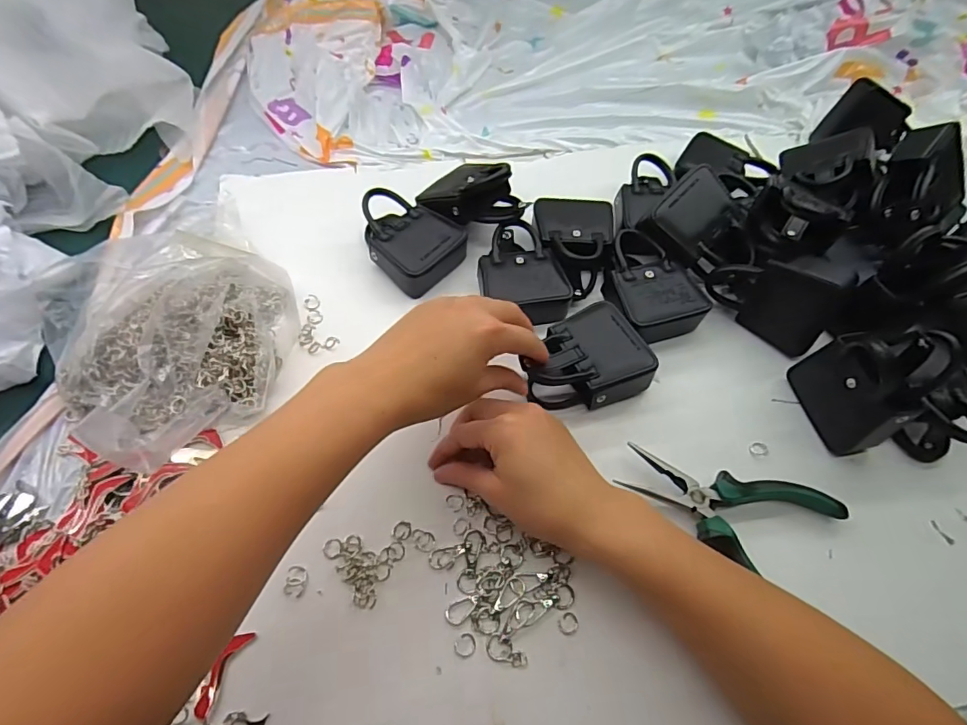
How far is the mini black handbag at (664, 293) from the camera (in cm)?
44.4
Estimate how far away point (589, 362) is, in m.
0.38
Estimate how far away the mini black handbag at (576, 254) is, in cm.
46.8
